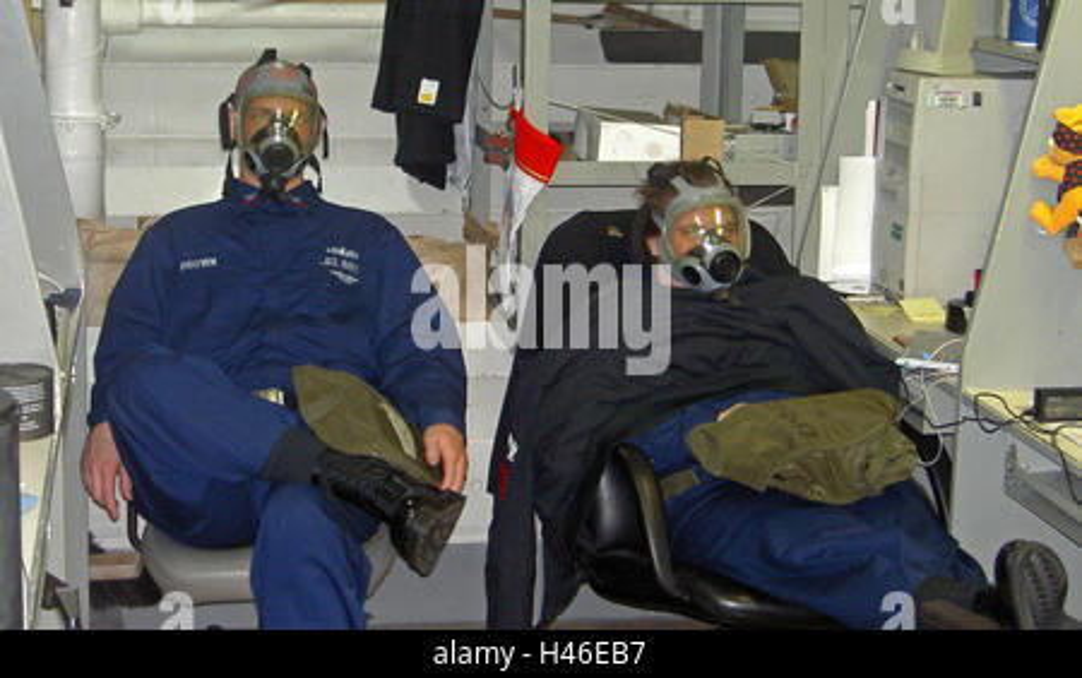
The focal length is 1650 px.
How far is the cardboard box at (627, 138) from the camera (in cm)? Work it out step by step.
Edges: (574, 133), (680, 140)
True span ≈ 27.9 cm
Span in the image = √((680 - 574)² + (140 - 133)²) = 106 px
Depth = focal length × true span / span in the image = 1650 × 27.9 / 106 = 434.3 cm
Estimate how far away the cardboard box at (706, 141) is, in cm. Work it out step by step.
Edges: (680, 138), (726, 138)
True span ≈ 11.6 cm
Span in the image = 726 - 680 = 46 px
Depth = focal length × true span / span in the image = 1650 × 11.6 / 46 = 416.1 cm
